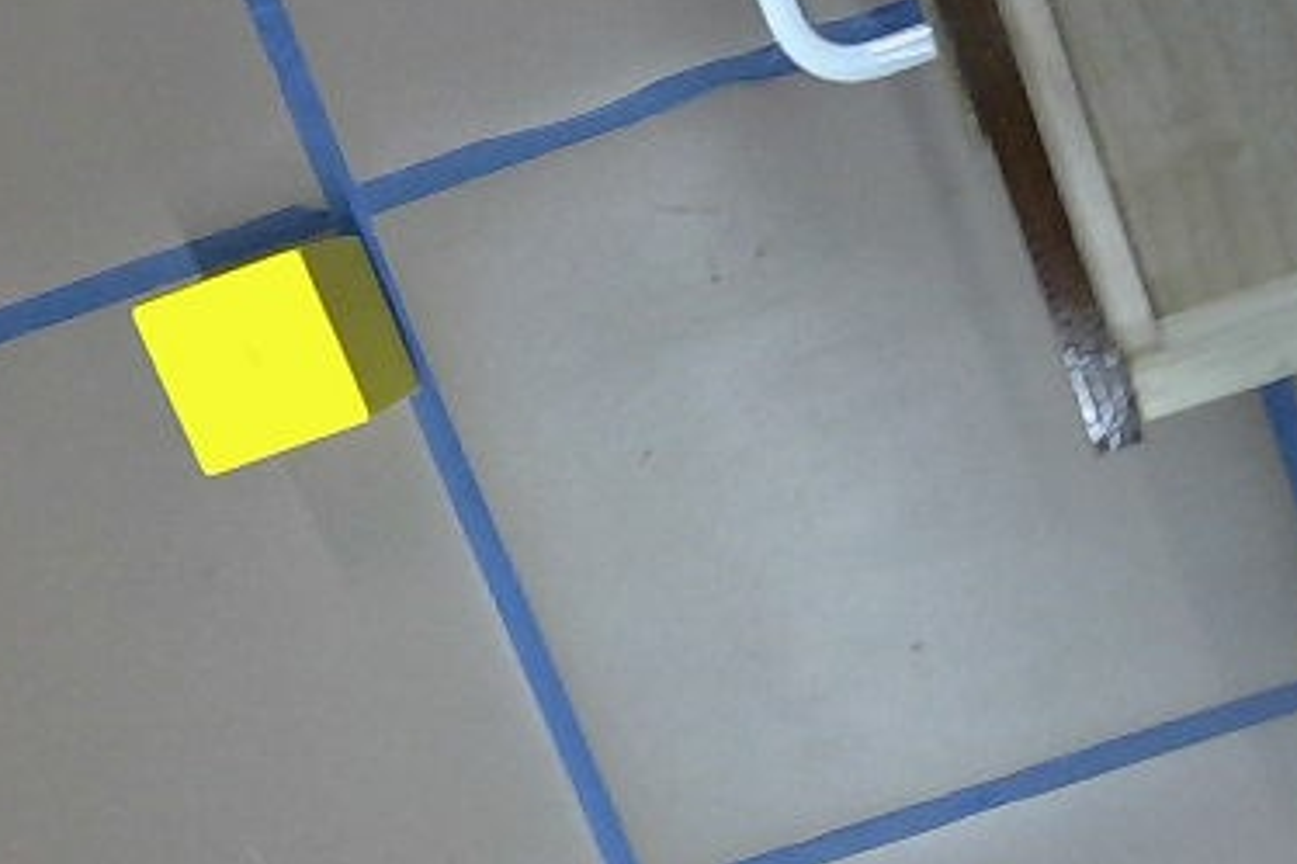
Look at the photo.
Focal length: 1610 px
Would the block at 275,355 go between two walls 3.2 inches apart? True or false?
true
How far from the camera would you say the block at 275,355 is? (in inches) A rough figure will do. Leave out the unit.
17
